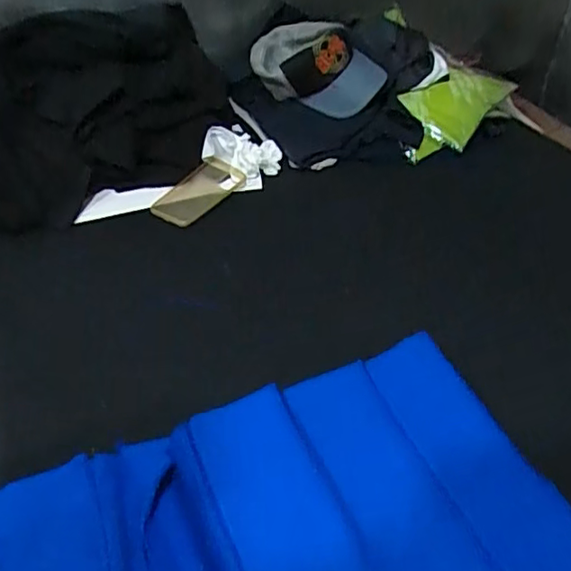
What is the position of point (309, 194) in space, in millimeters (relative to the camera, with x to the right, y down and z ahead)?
(42, -159, 1053)

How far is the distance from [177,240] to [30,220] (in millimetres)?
228

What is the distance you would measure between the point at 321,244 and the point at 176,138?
0.302 metres

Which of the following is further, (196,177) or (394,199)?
(394,199)

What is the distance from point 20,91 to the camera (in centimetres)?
102.5

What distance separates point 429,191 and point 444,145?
0.084m

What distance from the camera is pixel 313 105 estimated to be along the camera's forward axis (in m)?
1.065

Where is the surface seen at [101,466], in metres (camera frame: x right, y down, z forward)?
(-0.181, 0.178, 0.590)

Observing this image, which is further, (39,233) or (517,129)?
(517,129)

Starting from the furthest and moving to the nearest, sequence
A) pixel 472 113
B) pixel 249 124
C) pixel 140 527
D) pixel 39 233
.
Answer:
pixel 249 124 > pixel 472 113 > pixel 39 233 > pixel 140 527

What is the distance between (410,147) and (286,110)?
9.10 inches

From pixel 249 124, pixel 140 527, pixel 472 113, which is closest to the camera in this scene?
pixel 140 527

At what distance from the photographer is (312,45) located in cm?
104.1

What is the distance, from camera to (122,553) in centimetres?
54.3

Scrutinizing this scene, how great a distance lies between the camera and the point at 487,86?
1100mm

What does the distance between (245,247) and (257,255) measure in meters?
0.025

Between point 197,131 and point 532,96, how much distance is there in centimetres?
97.2

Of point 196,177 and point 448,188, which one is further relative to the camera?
point 448,188

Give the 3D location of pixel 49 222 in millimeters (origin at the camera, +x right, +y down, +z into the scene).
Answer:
(-362, -98, 923)

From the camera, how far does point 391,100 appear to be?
1.091m

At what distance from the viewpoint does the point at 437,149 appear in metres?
1.065

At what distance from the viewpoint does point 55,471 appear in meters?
0.588

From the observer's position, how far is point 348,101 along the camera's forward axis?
106.0 cm
